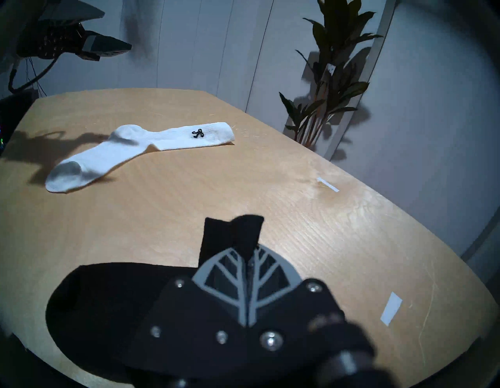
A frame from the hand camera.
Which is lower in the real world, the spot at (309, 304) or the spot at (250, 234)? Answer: The spot at (250, 234).
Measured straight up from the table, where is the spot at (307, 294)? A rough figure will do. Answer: 86 millimeters.
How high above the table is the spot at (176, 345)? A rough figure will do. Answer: 81 millimeters.
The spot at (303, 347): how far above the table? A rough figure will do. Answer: 88 millimeters.
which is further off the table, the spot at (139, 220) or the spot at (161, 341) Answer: The spot at (161, 341).
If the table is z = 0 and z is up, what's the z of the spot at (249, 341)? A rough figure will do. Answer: 86 millimeters.
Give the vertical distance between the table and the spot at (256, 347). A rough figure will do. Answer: 86 millimeters.
